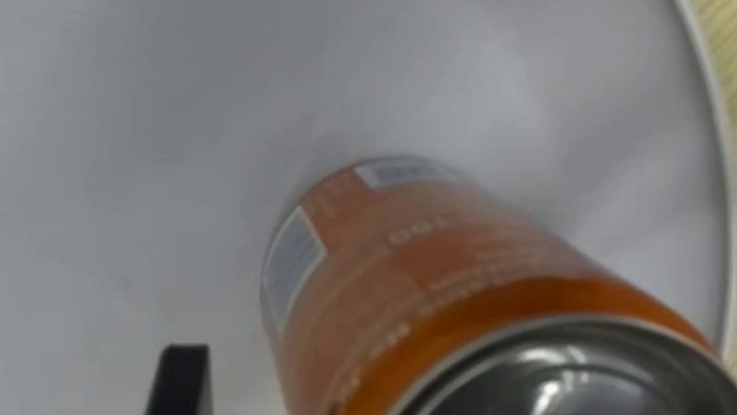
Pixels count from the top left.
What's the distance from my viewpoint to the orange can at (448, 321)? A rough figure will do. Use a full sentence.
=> Relative to the camera, the orange can at (448, 321) sits at a depth of 121 millimeters.
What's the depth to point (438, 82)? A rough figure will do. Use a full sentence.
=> From where the picture was taken, point (438, 82) is about 214 millimeters away.
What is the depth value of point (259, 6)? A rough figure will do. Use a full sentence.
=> Measured from the camera, point (259, 6) is 205 millimeters away.
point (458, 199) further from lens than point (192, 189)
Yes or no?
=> no
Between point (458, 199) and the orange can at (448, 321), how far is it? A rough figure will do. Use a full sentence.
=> A string stretched from the orange can at (448, 321) to point (458, 199) would measure 54 millimeters.
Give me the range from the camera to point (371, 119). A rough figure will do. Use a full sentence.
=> Point (371, 119) has a depth from the camera of 213 millimeters.
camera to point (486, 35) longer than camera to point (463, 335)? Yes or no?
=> yes
